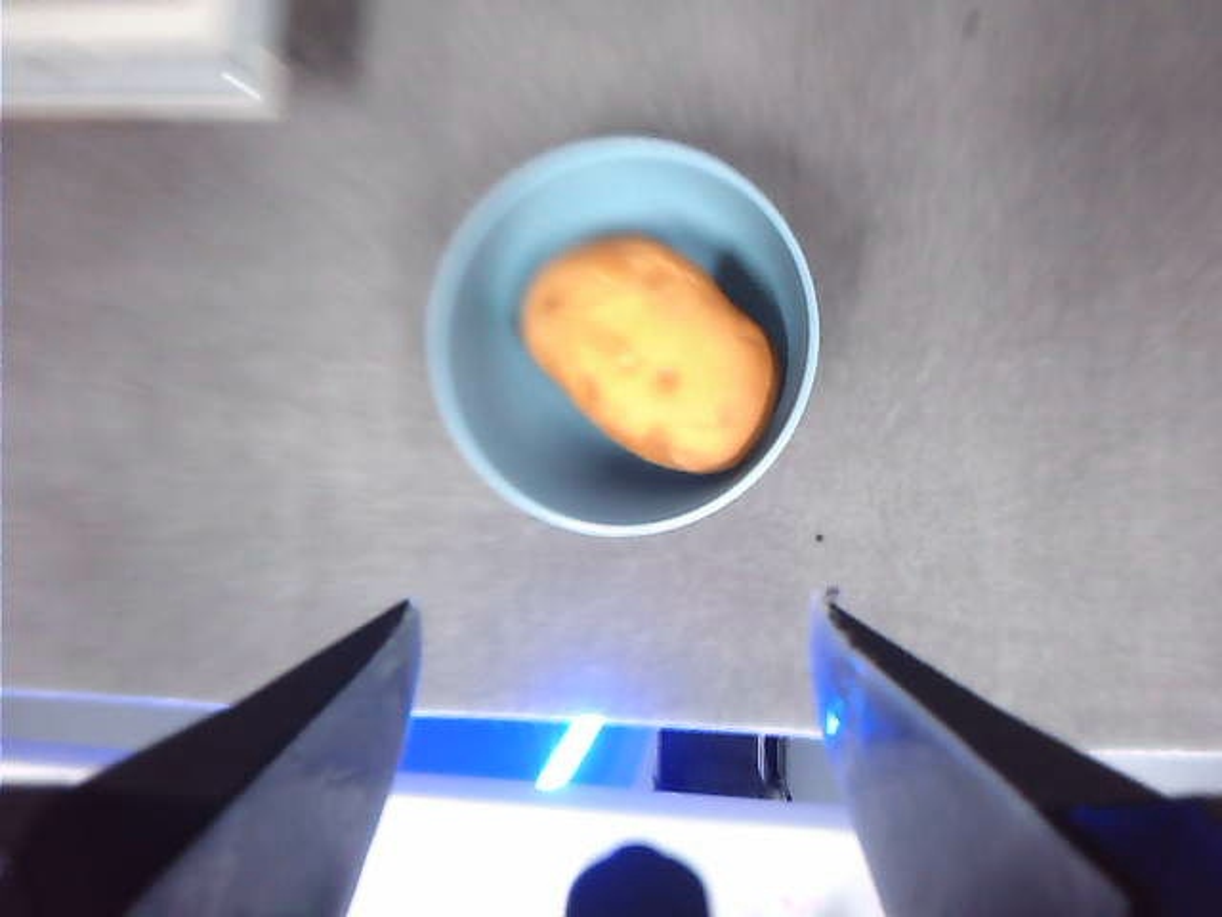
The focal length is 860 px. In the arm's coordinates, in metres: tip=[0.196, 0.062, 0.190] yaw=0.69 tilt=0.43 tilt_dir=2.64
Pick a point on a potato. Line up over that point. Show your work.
Potato: at (631, 325)
Spot straight below the gripper: (707, 539)
Offset right in the picture ≈ -0.019 m
Offset up in the picture ≈ 0.068 m
Picture right, in the arm's axes = (cos(yaw), sin(yaw)) = (cos(0.69), sin(0.69)) = (0.771, 0.637)
Picture up, in the arm's axes = (-sin(yaw), cos(yaw)) = (-0.637, 0.771)
Move = offset right × picture right + offset up × picture up = -0.019 × (0.771, 0.637) + 0.068 × (-0.637, 0.771) = (-0.058, 0.040) m
Target = tip + move = (0.196, 0.062) + (-0.058, 0.040) = (0.138, 0.102) m
Distance to move = √((-0.058)² + 0.040²) = 0.070 m
Lined up already (within 0.02 m)? 0.070 ≥ 0.02, so no
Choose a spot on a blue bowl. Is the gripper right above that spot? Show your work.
Blue bowl: at (608, 186)
Spot straight below the gripper: (707, 539)
Offset right in the picture ≈ -0.030 m
Offset up in the picture ≈ 0.117 m
Picture right, in the arm's axes = (cos(yaw), sin(yaw)) = (cos(0.69), sin(0.69)) = (0.771, 0.637)
Picture up, in the arm's axes = (-sin(yaw), cos(yaw)) = (-0.637, 0.771)
Move = offset right × picture right + offset up × picture up = -0.030 × (0.771, 0.637) + 0.117 × (-0.637, 0.771) = (-0.098, 0.071) m
Target = tip + move = (0.196, 0.062) + (-0.098, 0.071) = (0.098, 0.133) m
Distance to move = √((-0.098)² + 0.071²) = 0.121 m
Lined up (within 0.02 m)? 0.121 ≥ 0.02, so no
